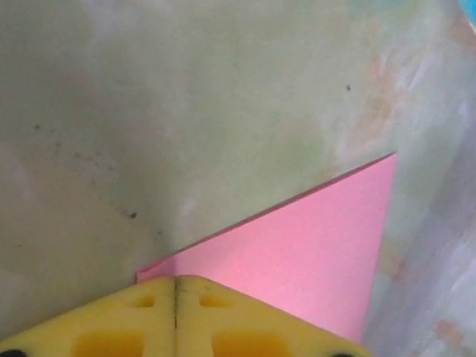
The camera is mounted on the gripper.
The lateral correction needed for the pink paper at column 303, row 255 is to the right.
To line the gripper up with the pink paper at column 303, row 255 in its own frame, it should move 0.033 meters to the right and 0.020 meters down.
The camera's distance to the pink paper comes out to 0.126 meters.
